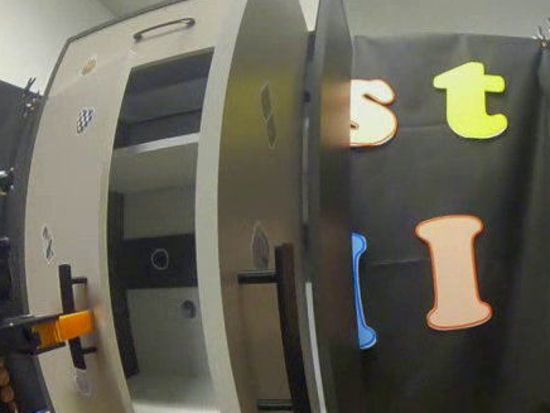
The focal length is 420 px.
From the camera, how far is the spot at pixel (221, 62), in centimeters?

25.1 centimeters

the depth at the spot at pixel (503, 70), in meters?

1.000 meters

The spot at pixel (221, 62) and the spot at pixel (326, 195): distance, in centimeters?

31.3 centimeters

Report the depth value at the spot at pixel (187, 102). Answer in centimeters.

76.8 centimeters

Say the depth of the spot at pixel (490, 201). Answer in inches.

36.7 inches

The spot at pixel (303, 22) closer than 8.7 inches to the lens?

no

